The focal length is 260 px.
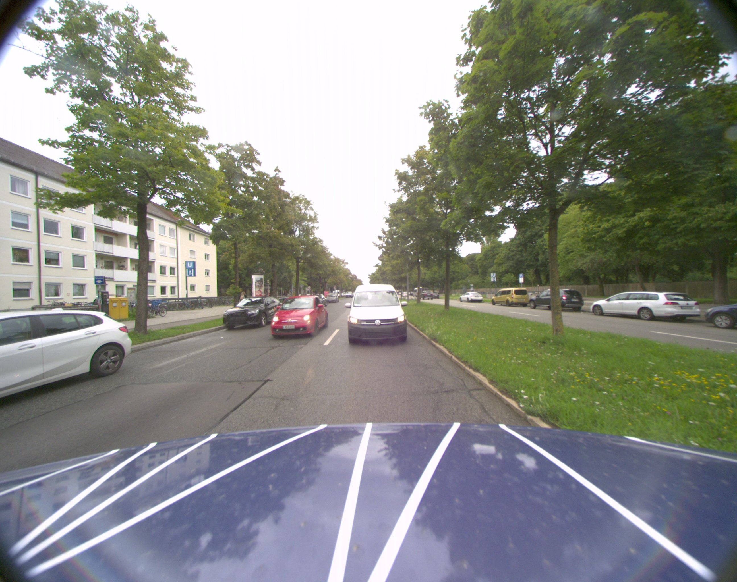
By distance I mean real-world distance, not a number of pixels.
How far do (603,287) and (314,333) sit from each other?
41.9 meters

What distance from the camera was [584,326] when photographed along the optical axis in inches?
435

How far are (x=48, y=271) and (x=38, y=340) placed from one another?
30683 mm

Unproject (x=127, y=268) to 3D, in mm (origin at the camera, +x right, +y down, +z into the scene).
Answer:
(-29810, -3076, 31775)

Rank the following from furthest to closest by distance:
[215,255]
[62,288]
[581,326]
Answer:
1. [215,255]
2. [62,288]
3. [581,326]

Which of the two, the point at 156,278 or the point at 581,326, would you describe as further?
the point at 156,278

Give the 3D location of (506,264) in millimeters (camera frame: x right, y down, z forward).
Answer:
(35283, -7647, 66877)

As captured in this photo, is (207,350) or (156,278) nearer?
(207,350)

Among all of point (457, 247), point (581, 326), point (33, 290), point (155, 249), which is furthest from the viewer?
point (155, 249)

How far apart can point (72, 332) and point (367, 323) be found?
6124 mm

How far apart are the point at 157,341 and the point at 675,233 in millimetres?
27553

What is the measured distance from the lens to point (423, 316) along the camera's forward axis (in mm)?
13664

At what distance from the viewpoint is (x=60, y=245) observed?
969 inches

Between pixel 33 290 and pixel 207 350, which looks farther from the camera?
pixel 33 290

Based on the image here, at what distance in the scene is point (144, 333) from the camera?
376 inches

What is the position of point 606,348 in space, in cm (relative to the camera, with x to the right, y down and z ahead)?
(544, 125, 596)

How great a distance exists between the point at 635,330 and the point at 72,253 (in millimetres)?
42987

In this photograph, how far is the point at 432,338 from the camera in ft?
23.5

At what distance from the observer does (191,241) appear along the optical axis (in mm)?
43491

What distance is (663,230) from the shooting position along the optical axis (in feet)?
54.0

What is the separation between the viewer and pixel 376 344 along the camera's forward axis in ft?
26.1

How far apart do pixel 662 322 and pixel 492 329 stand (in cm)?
1077

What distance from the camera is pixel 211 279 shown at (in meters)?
48.9
